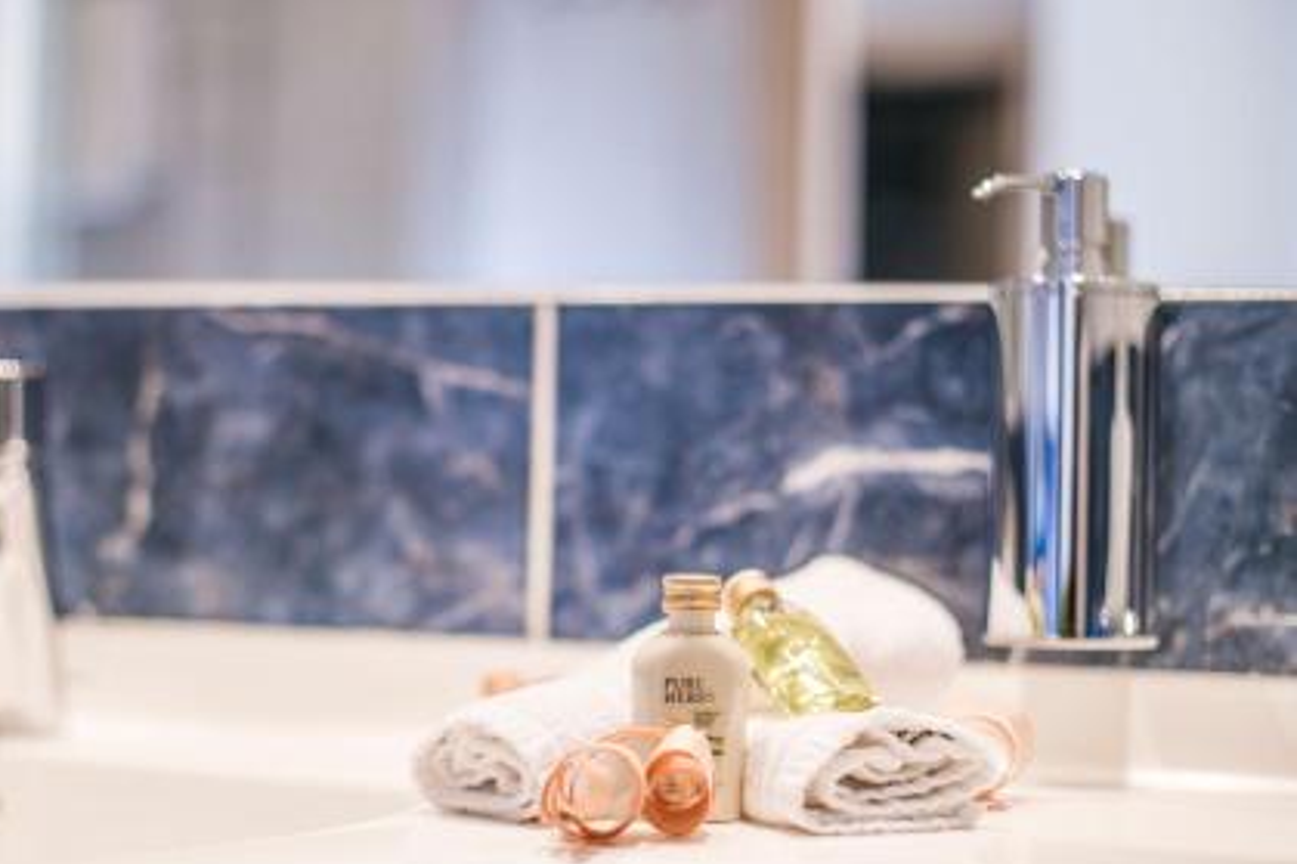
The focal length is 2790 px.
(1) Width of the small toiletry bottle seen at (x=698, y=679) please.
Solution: 3.6 cm
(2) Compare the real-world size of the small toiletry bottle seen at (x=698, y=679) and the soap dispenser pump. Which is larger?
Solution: the soap dispenser pump
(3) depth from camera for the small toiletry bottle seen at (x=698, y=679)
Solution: 86.5 cm
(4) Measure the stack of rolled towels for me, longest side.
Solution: 18.2 cm
